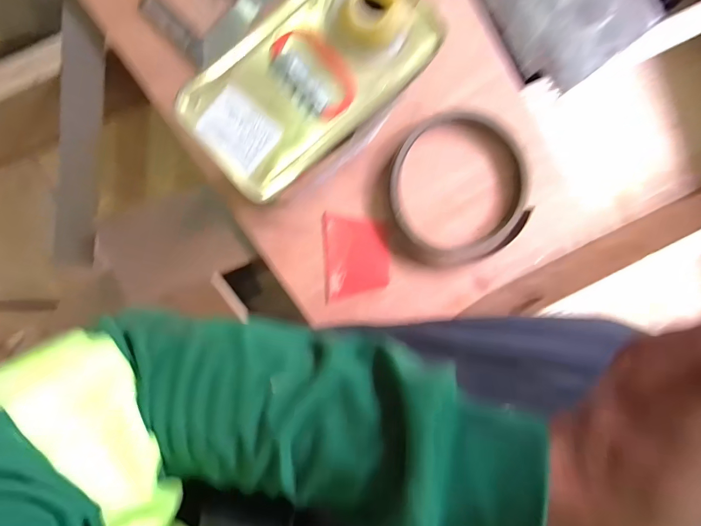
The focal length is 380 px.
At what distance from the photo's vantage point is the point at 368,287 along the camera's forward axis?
1.670 feet

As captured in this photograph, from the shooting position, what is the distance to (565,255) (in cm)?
69.6

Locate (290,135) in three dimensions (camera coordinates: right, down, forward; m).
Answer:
(-0.040, -0.085, 0.249)

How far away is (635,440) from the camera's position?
0.440ft

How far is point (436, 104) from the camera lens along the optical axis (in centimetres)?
48.1

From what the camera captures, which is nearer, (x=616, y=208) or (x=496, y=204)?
(x=496, y=204)

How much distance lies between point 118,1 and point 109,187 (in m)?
0.278

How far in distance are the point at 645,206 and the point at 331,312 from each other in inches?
25.04

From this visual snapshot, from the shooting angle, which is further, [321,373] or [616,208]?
[616,208]

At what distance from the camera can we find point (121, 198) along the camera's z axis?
61.5 cm

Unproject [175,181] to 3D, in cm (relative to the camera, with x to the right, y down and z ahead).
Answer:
(-28.8, -13.4, 62.0)

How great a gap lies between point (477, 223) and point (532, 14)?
0.278 meters

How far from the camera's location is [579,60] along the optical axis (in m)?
0.497

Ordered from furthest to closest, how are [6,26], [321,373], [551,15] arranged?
[6,26] → [551,15] → [321,373]

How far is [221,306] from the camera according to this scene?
498 mm

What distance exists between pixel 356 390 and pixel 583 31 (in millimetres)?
566

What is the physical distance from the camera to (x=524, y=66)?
1.647ft

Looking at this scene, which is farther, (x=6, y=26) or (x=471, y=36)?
(x=6, y=26)

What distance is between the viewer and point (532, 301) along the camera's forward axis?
23.10 inches

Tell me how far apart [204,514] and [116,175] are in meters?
0.566

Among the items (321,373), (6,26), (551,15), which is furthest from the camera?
(6,26)

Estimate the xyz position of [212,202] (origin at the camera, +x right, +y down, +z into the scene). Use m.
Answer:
(-0.170, -0.075, 0.462)

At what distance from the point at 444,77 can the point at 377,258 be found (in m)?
0.246
